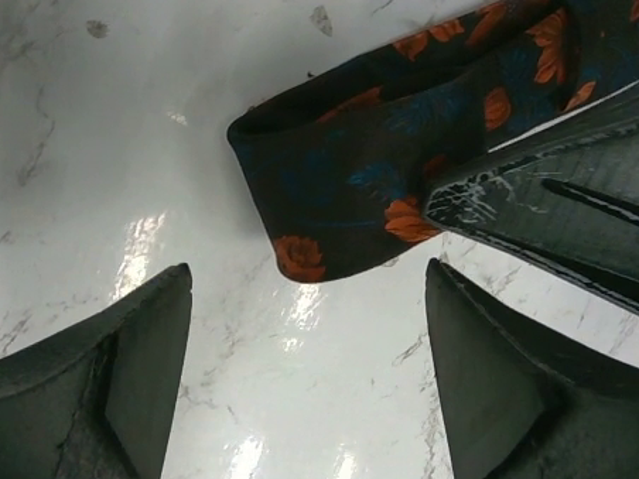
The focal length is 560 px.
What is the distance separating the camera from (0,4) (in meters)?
0.140

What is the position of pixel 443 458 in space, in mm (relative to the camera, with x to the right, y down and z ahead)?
(69, 122, 316)

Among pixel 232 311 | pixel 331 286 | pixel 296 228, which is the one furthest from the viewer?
pixel 331 286

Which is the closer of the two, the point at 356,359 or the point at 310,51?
the point at 310,51

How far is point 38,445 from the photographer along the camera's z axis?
67mm

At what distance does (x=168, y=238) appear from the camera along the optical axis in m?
0.187

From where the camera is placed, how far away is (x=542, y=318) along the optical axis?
32.0 centimetres

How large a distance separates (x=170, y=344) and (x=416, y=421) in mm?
199

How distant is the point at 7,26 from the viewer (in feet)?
0.467

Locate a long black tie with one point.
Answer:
(369,170)

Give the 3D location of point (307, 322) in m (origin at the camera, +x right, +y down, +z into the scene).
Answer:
(-0.005, 0.034, 0.231)

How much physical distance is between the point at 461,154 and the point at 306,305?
0.090 meters

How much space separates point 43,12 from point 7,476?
0.421 feet

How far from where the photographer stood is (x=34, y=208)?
162mm

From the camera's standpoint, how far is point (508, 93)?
22.4 cm

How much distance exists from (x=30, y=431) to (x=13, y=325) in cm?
12.2

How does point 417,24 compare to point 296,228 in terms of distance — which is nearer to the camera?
point 296,228

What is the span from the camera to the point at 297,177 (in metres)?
0.160
